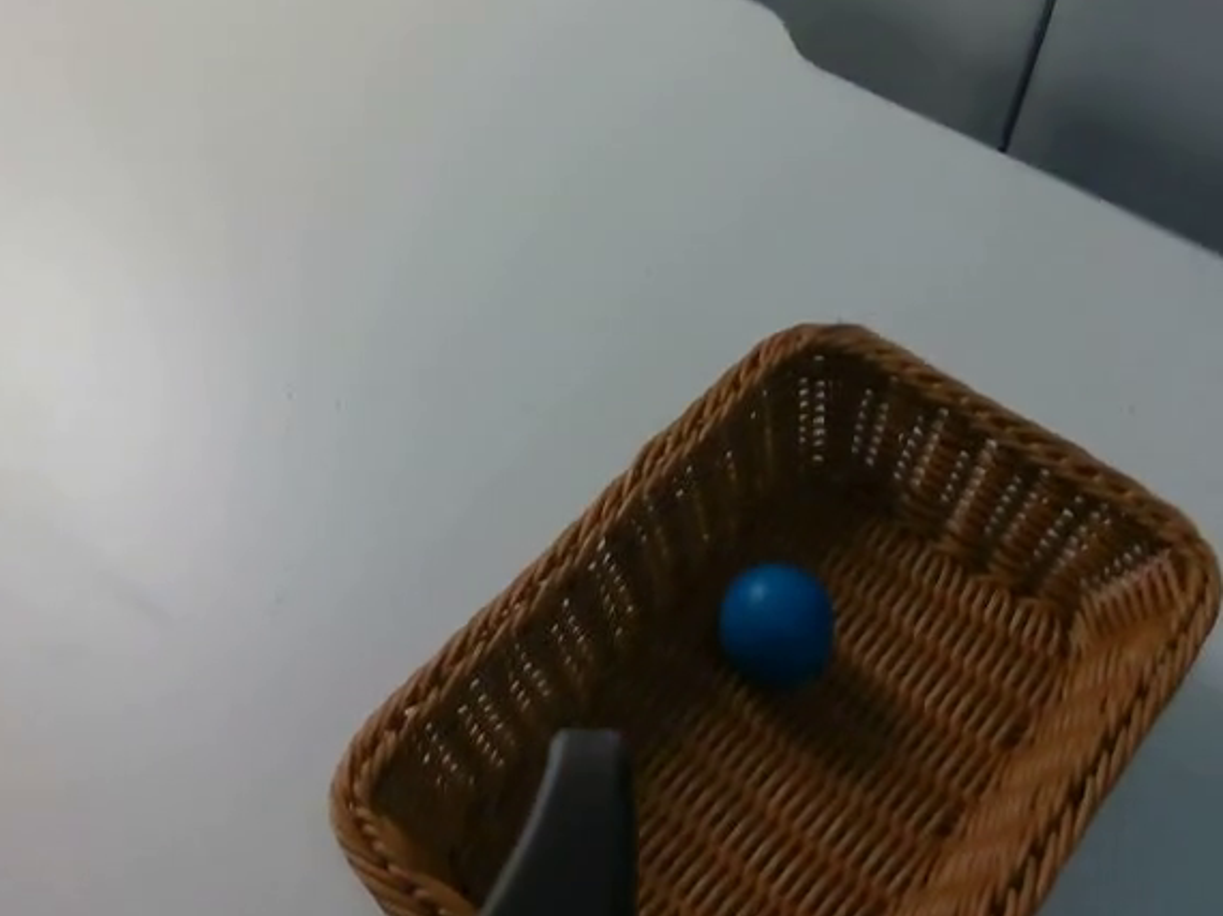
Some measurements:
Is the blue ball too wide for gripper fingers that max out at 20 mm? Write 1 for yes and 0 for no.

1

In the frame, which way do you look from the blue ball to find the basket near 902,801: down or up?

down

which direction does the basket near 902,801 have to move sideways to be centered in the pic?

left

